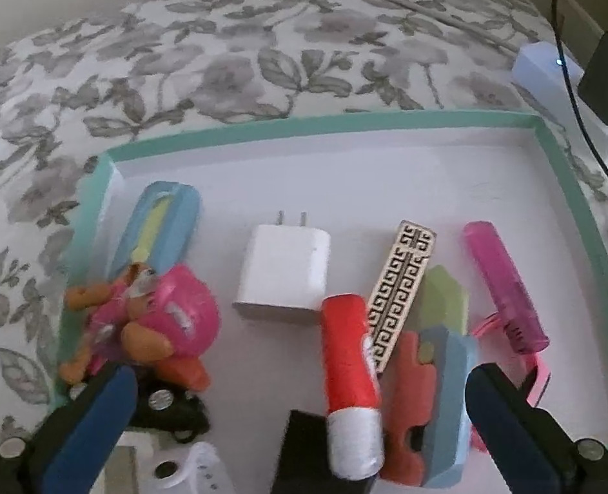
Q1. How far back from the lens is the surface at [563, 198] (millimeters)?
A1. 207

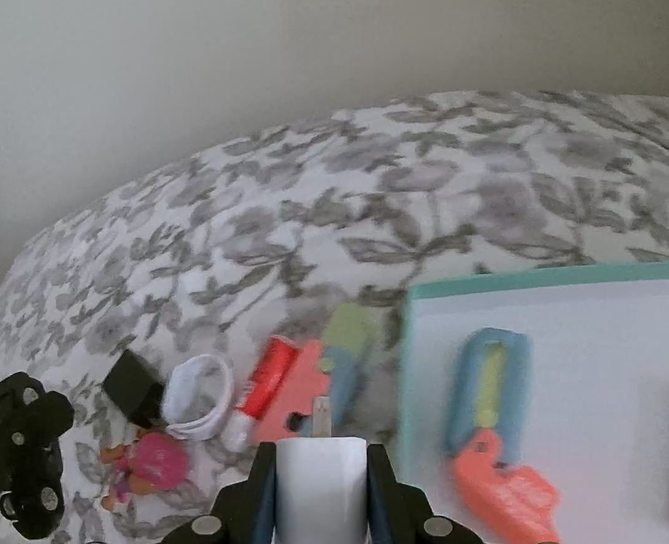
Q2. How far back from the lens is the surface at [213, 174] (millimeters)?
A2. 438

